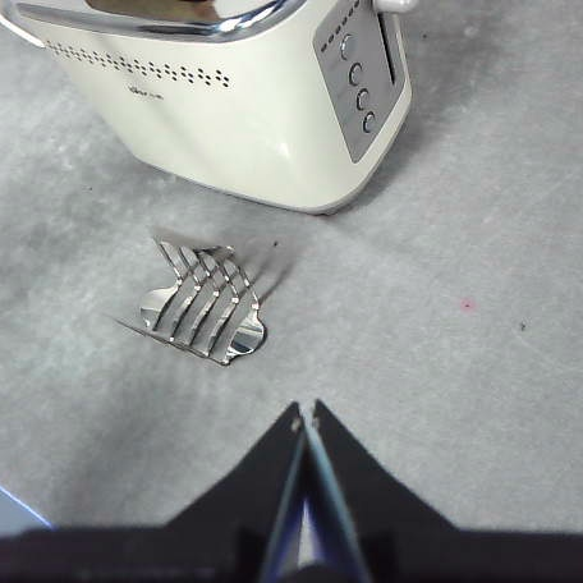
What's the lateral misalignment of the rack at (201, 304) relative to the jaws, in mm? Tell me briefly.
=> 82 millimeters left or so.
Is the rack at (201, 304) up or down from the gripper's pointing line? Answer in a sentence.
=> It's down in the gripper's frame.
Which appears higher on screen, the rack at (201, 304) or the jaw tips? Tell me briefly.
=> The rack at (201, 304) is higher in the picture.
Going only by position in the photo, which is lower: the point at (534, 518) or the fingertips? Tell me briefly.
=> In the photo, the point at (534, 518) appears lower than the fingertips.
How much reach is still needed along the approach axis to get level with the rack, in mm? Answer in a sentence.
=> It's 312 millimeters.
